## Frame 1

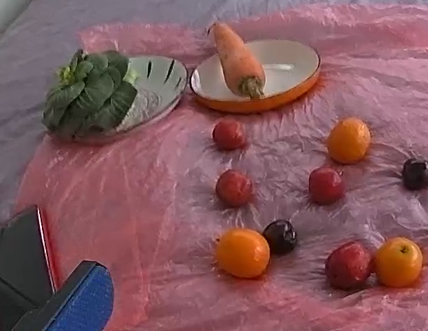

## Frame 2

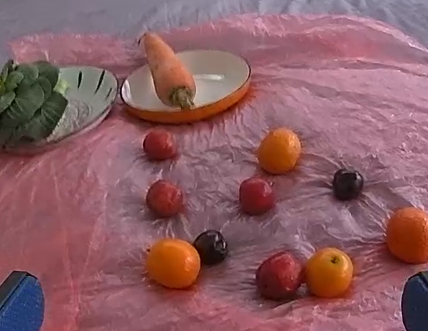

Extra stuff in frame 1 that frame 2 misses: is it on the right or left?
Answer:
left
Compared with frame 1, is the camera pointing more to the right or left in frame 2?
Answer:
right
